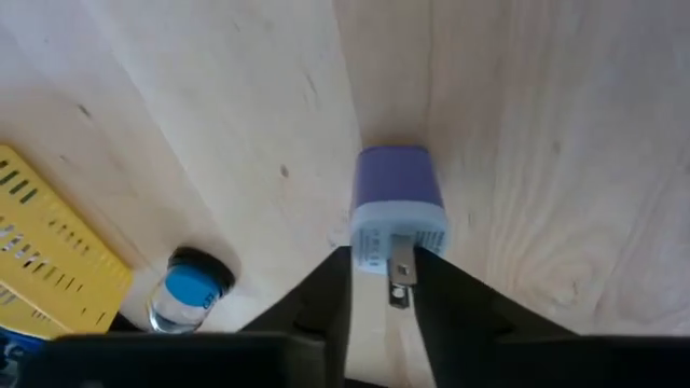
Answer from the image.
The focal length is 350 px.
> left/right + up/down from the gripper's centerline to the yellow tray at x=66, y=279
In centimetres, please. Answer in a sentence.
Shift 19.2 cm to the left and 7.0 cm down.
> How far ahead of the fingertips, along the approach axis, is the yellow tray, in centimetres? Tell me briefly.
9.5 cm more.
